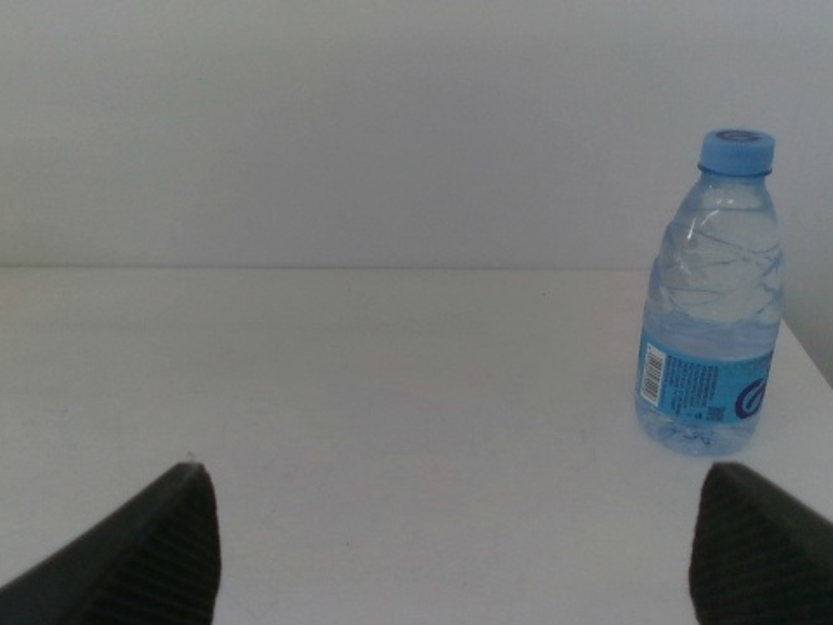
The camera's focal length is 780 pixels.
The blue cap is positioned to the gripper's right.
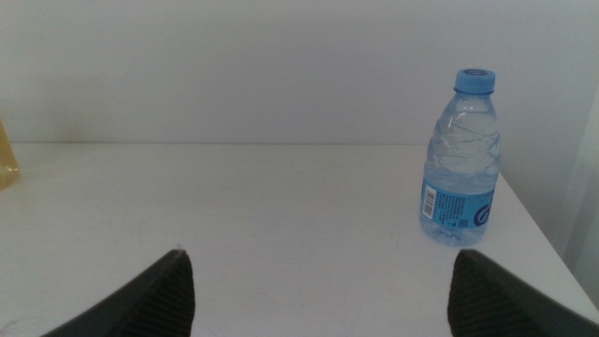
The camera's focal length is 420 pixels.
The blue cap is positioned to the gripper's right.
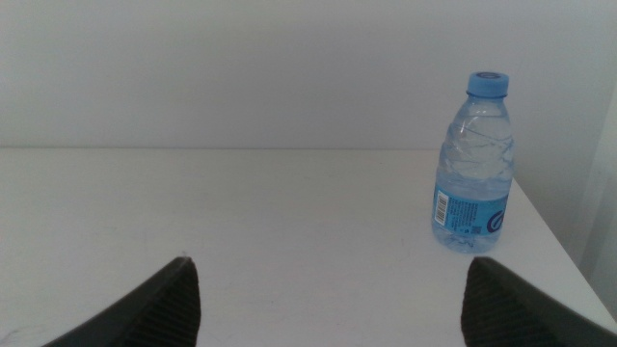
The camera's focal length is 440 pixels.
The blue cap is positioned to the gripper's right.
